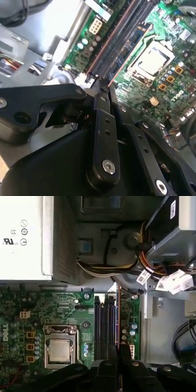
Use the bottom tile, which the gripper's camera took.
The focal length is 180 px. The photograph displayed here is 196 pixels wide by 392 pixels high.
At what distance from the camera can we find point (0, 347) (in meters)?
0.282

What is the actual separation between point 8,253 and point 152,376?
0.127 metres

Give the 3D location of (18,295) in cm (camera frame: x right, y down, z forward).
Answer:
(-12.0, 0.3, 28.1)

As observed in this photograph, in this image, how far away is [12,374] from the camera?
0.924 ft

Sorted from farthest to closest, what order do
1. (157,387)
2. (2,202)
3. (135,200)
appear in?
(135,200) > (2,202) > (157,387)

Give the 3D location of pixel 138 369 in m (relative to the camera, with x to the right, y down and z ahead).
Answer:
(0.025, 0.047, 0.112)

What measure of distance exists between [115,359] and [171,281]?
0.085m

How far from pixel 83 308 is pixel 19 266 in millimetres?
152

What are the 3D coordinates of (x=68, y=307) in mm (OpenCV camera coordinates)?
(-45, 20, 279)

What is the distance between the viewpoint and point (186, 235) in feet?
0.468

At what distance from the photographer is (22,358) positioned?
28.1 cm

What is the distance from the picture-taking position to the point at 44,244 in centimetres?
13.5

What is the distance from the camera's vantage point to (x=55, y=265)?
0.465ft

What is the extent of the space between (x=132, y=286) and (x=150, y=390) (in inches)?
8.33

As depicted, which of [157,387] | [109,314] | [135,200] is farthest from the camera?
[109,314]

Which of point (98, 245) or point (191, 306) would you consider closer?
point (191, 306)

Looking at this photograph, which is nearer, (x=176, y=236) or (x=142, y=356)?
(x=176, y=236)

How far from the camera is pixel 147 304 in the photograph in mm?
280

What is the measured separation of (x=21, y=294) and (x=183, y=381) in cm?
25.1

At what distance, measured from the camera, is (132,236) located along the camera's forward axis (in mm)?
285

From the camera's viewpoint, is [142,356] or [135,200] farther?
[142,356]

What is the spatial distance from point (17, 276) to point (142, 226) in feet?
0.590

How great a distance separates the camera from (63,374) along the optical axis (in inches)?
3.98
